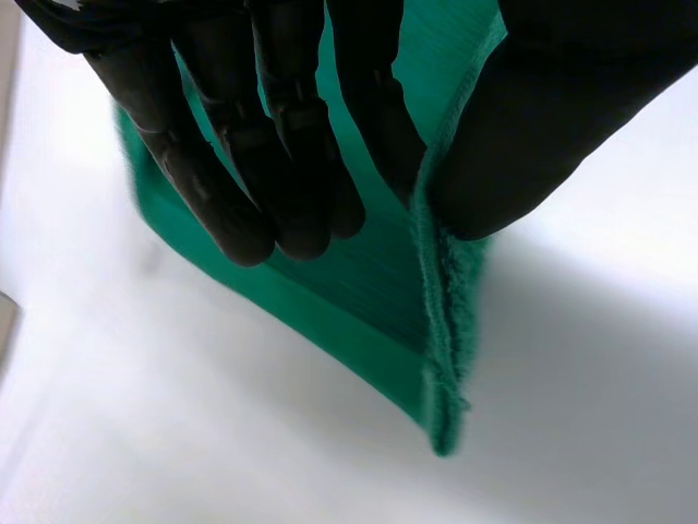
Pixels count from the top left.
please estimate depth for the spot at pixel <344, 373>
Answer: 21.7 cm
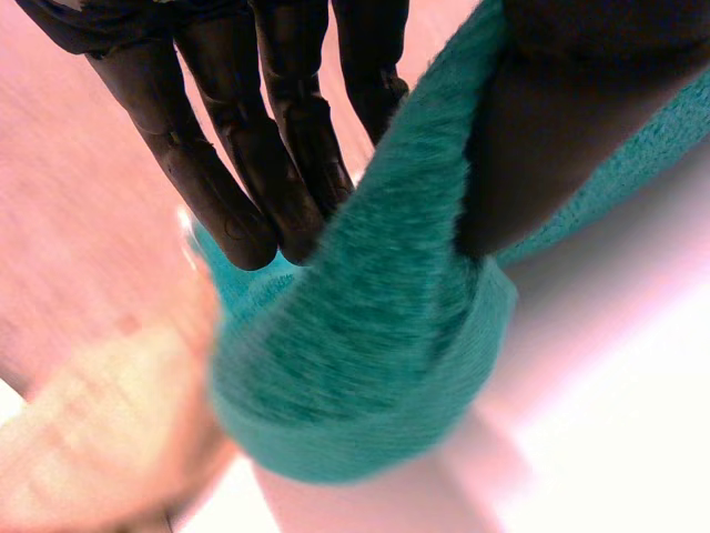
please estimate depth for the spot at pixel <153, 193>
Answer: 55.7 cm
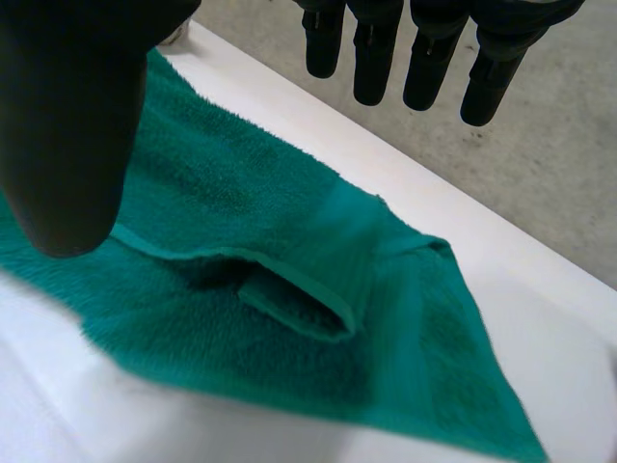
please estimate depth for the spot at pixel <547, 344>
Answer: 30.1 cm
